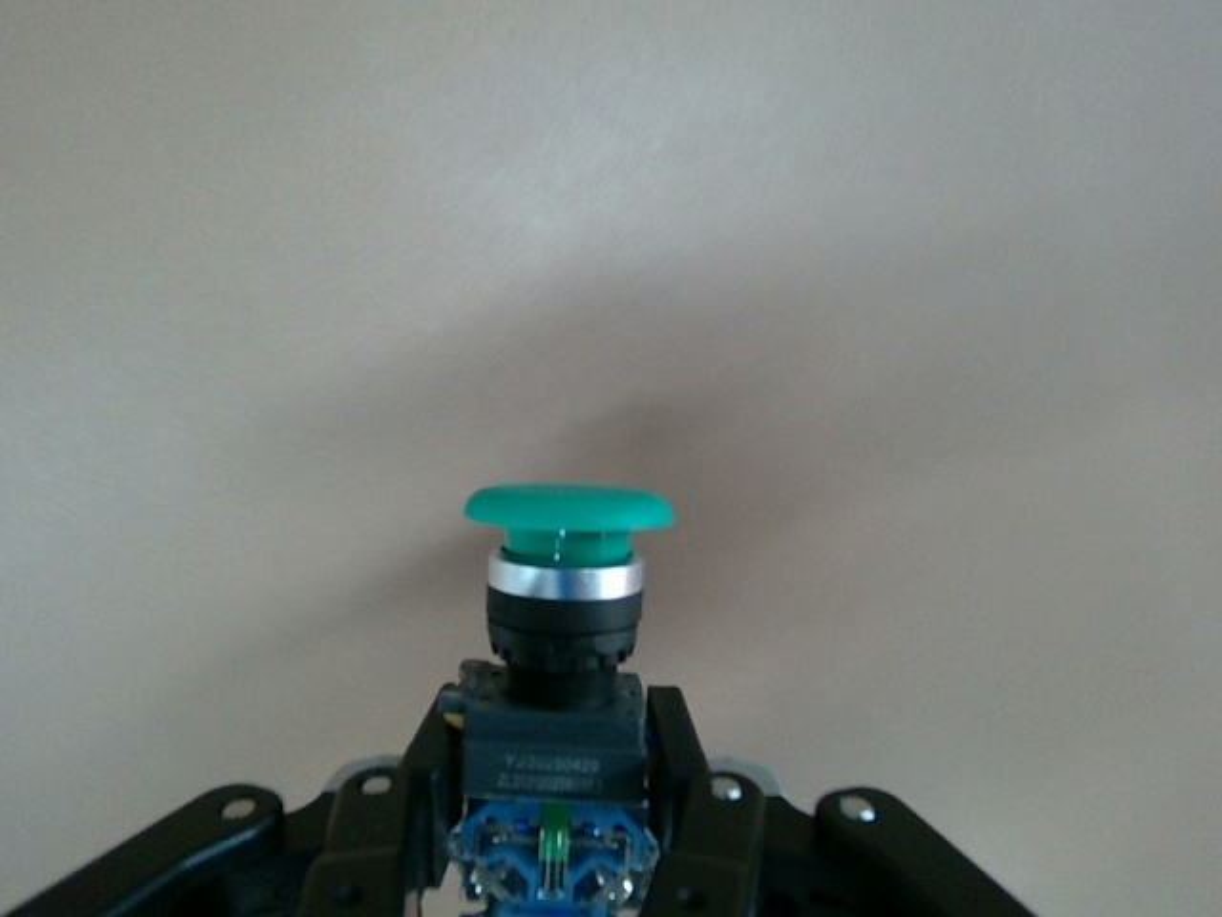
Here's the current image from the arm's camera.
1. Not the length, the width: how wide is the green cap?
~1.5 centimeters
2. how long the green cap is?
~3.4 centimeters
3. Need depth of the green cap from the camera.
~13.4 centimeters
